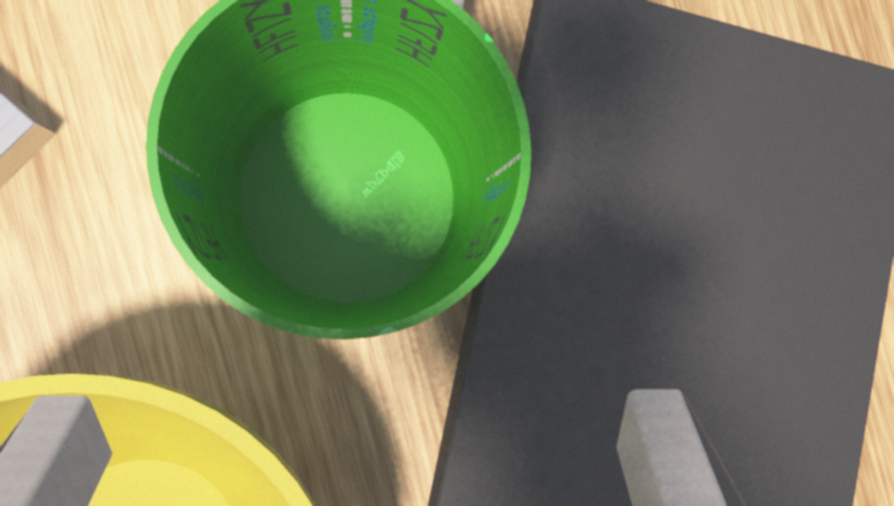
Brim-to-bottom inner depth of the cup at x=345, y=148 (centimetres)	9.3 cm
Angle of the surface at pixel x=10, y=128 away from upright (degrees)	90°
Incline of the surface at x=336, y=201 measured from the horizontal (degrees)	0°
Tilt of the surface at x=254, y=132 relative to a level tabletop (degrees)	84°
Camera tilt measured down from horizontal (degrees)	82°
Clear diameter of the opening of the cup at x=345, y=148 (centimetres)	8.7 cm
